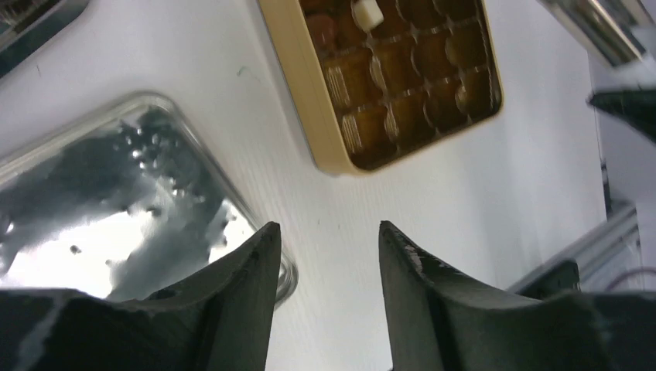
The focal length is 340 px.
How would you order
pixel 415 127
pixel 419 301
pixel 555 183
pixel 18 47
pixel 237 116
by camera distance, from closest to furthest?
pixel 419 301 → pixel 18 47 → pixel 237 116 → pixel 415 127 → pixel 555 183

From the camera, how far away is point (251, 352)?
0.089m

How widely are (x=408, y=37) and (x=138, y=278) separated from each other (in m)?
0.274

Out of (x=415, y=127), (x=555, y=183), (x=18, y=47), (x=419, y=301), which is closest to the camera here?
(x=419, y=301)

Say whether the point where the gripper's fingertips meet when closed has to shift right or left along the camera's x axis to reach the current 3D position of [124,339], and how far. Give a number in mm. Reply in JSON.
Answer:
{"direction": "left", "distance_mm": 24}

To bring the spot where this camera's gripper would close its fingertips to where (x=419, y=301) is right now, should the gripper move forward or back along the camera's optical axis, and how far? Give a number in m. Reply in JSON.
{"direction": "back", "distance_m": 0.076}

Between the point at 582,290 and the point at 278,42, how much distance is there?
0.549 metres

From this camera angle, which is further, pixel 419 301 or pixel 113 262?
pixel 113 262

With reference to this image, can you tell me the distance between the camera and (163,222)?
0.231m

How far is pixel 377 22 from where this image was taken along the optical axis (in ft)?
0.849

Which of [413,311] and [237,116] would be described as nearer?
[413,311]

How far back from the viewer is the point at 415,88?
0.282 meters

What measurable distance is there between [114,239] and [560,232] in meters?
0.532

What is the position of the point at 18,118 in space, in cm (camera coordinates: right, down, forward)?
(-18.6, -4.0, 19.5)

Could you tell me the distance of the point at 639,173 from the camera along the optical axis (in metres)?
0.549

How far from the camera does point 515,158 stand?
0.415m

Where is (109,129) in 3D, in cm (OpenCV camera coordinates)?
(-14.5, -3.7, 21.5)

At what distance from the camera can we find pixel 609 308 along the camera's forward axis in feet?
0.106

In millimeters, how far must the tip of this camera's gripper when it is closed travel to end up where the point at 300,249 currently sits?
141

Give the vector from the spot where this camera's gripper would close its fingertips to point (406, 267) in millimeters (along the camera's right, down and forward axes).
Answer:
(22, 3, -58)

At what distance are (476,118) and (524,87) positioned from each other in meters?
0.172

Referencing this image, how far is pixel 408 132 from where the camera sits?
278mm

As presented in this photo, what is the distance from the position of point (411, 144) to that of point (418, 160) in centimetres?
7.1

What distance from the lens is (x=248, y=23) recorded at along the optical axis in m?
0.256

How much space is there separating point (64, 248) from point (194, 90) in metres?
0.132

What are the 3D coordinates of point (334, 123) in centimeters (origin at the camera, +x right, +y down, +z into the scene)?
(0.1, -4.4, 23.3)
